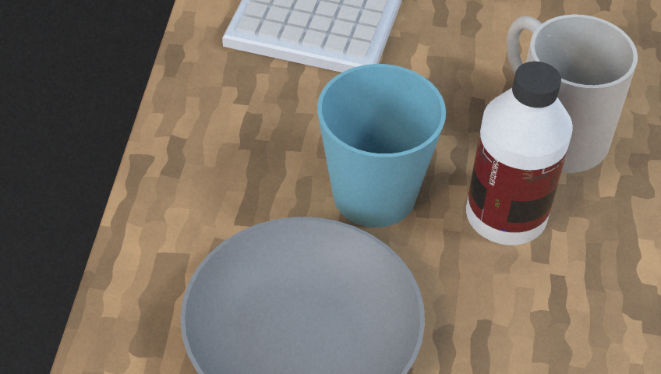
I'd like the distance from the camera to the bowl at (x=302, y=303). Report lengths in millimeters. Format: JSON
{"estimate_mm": 773}

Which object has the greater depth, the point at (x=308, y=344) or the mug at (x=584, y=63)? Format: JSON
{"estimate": "mug at (x=584, y=63)"}

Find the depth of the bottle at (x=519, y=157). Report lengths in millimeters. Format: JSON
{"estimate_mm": 742}

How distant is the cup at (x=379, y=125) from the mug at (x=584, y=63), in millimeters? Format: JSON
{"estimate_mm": 173}

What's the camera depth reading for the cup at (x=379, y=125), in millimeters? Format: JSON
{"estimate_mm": 832}

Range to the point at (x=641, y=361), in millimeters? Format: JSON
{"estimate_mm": 754}

